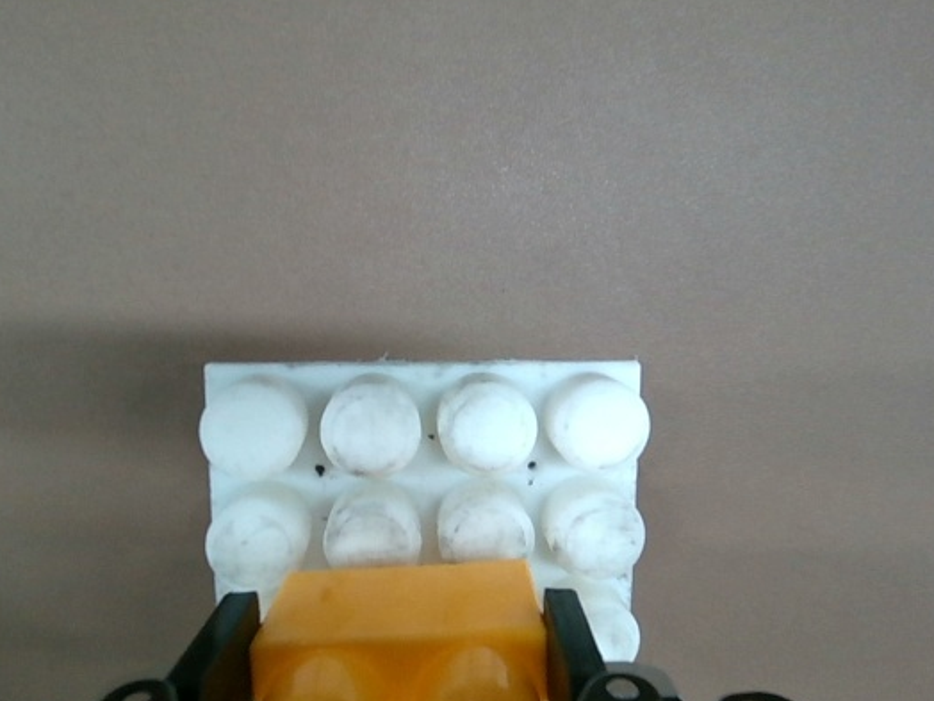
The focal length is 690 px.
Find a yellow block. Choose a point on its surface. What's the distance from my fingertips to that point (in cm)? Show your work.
Where the fingertips would meet: pixel (402, 620), depth: about 16.4 cm
Yellow block: pixel (400, 660), depth: about 13.6 cm
Forward = object depth - fingertip depth = 13.6 - 16.4 = -2.8 cm
Right of the fingertips: about 0.1 cm
Down from the fingertips: about -0.3 cm
Distance = sqrt(forward^2 + right^2 + down^2) = sqrt((-2.8)^2 + 0.1^2 + (-0.3)^2) = 2.8 cm
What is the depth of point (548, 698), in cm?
14.3
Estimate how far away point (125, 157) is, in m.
0.194
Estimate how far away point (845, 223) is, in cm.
21.3
